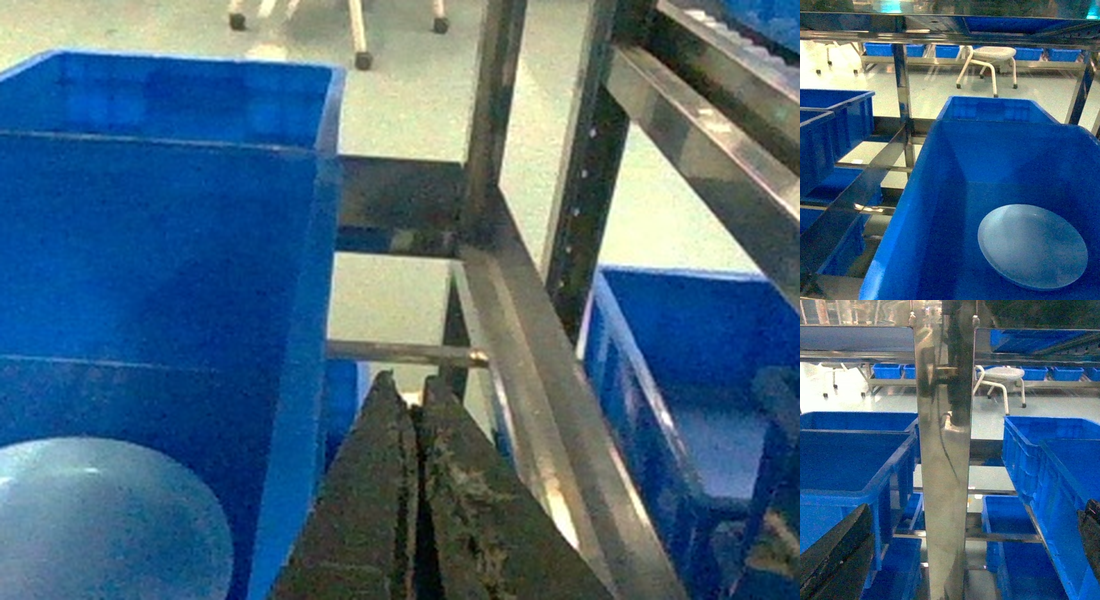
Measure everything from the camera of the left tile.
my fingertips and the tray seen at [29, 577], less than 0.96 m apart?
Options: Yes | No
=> Yes
